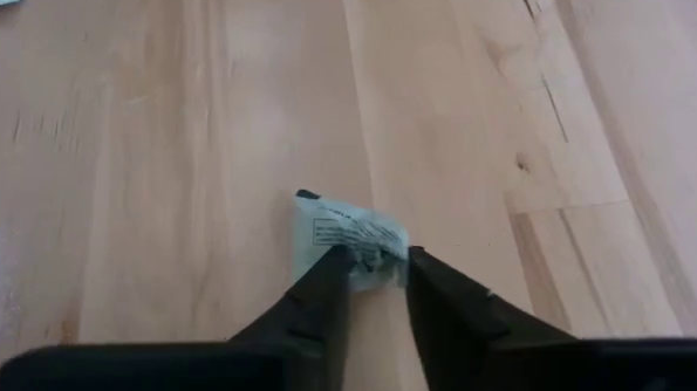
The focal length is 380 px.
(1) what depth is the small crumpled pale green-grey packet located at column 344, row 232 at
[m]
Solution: 0.110 meters
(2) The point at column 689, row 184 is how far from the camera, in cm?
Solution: 13.6 centimeters
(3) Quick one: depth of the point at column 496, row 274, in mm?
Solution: 122 millimeters
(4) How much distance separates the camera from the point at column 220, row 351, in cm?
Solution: 3.4 centimeters
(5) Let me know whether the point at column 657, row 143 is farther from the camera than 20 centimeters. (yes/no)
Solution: no
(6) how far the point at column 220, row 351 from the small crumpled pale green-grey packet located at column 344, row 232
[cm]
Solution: 7.6 centimeters
